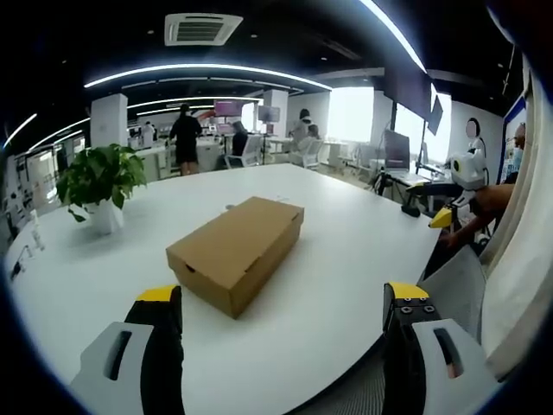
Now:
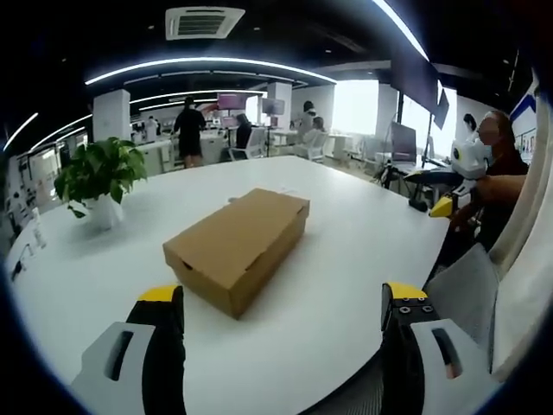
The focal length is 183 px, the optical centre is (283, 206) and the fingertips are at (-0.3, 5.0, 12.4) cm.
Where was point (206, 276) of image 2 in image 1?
[207, 277]
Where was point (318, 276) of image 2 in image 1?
[313, 278]
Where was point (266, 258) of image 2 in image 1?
[264, 261]
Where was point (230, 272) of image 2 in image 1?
[230, 274]
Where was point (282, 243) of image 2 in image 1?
[278, 247]
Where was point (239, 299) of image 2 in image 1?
[239, 299]
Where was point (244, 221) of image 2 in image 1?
[242, 228]
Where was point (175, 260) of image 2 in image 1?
[178, 263]
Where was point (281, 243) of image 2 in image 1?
[277, 247]
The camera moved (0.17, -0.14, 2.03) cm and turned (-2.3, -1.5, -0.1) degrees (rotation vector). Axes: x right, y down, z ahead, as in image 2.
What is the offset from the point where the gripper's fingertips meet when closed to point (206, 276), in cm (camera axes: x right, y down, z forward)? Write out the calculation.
In image 1: (207, 277)
Lens distortion: too large to triangulate
Depth ≈ 21.4 cm
Right of the camera ≈ -10.2 cm
Down from the camera ≈ 9.3 cm
From the fingertips = (right, down, depth) - fingertips = (-10.2, 9.3, 21.4) - (-0.3, 5.0, 12.4) = (-9.9, 4.3, 9.0) cm
Between the fingers? no
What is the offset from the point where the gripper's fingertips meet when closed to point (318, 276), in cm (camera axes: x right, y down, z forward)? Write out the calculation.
In image 1: (313, 278)
Lens distortion: small
With the camera's turn undone = (313, 278) rotated by (2.3, 1.5, 0.1) degrees = (317, 270)
Parallax in y = 270 - 276 = -6 px, too small to triangulate
Depth ≈ 33.9 cm
Right of the camera ≈ 7.0 cm
Down from the camera ≈ 13.9 cm
From the fingertips = (right, down, depth) - fingertips = (7.0, 13.9, 33.9) - (-0.3, 5.0, 12.4) = (7.3, 8.9, 21.5) cm
Between the fingers? no
